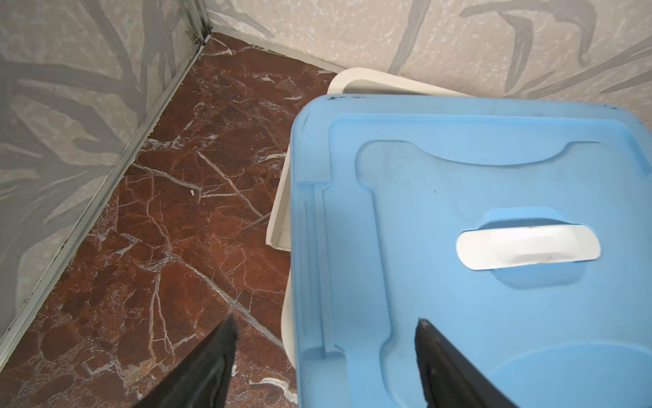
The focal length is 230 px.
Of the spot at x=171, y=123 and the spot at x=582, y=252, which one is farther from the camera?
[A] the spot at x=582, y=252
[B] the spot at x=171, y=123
B
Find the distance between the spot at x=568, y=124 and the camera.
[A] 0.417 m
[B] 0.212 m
B
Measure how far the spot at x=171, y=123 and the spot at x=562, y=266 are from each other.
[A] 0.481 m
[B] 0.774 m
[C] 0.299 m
A
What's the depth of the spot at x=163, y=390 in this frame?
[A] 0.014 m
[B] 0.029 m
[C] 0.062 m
C
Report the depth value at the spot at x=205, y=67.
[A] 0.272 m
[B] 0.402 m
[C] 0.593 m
B
